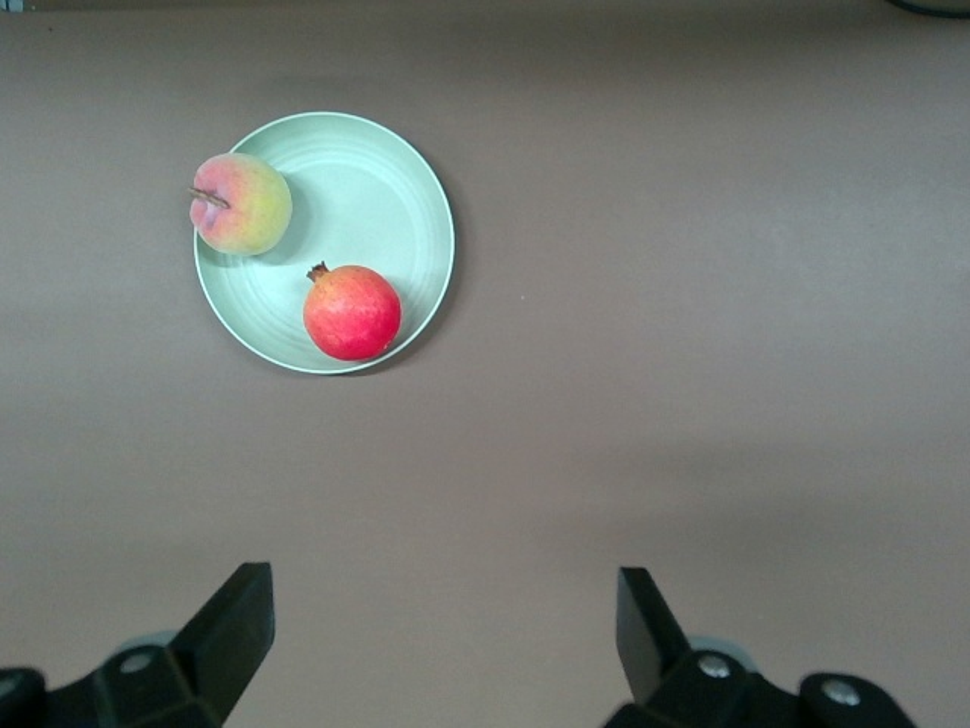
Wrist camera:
Operator: Compared with the jaws, is the mint green plate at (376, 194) on the left or the right?
Robot: Left
Operator: How far is the red pomegranate-like fruit laterally from where the fingertips are, in meters? Roughly is fine.
Robot: 0.09 meters left
Operator: In the image, to point at the peach, up or down for the end effector?
Robot: Up
Operator: My hand camera: how far up or down to the mint green plate from my aim, in meters? Roughly is fine.
Robot: 0.17 meters up
Operator: How much higher or lower than the tool line is the red pomegranate-like fruit, as seen by the wrist camera, in meters? Roughly is fine.
Robot: 0.07 meters up
Operator: Lateral offset, tool tip to the peach, in meters? Roughly is fine.
Robot: 0.18 meters left
Operator: Along the approach direction, how far is the peach past the fingertips, in meters? Roughly is fine.
Robot: 0.32 meters
